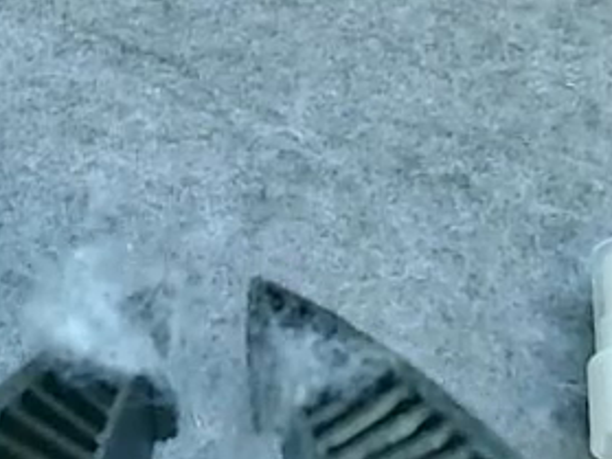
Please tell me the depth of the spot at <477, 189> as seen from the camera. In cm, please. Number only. 21.9
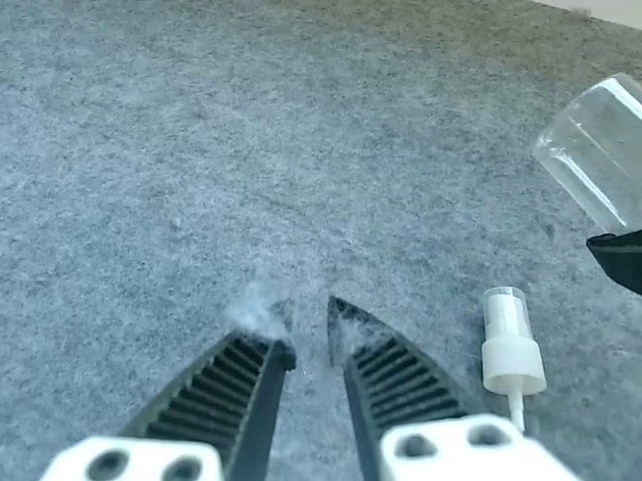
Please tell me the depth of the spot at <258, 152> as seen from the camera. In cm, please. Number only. 26.0
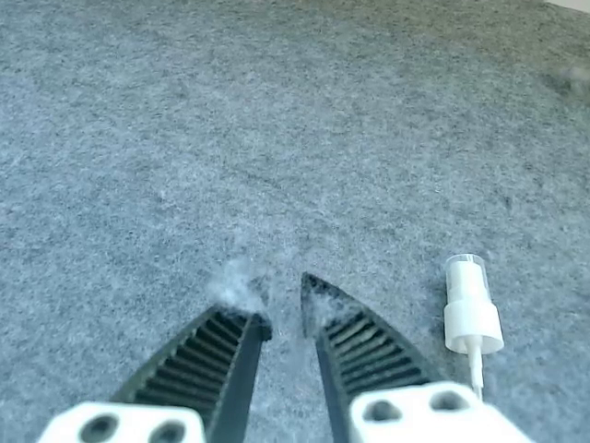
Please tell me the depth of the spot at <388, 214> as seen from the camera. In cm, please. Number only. 22.4
